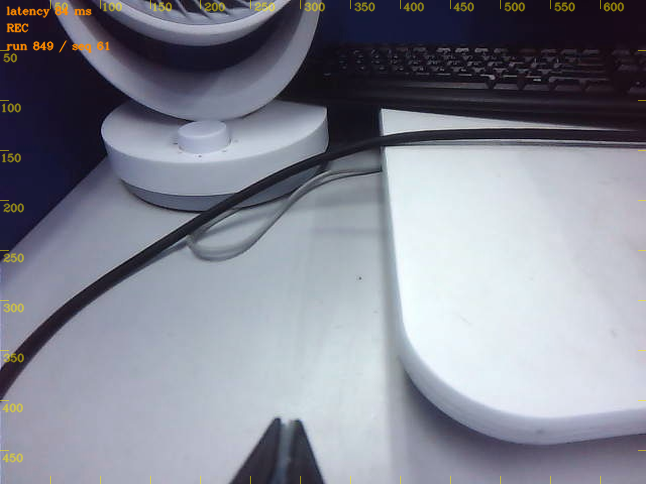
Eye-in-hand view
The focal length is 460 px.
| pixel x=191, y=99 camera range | 38.7 centimeters |
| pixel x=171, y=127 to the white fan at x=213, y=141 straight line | 5.5 centimeters |
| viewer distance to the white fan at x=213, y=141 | 35.5 centimeters |
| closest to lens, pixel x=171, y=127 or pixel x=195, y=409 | pixel x=195, y=409 |
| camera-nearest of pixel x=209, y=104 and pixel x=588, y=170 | pixel x=588, y=170 |
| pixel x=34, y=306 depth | 29.4 centimeters |
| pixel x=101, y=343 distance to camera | 26.7 centimeters |
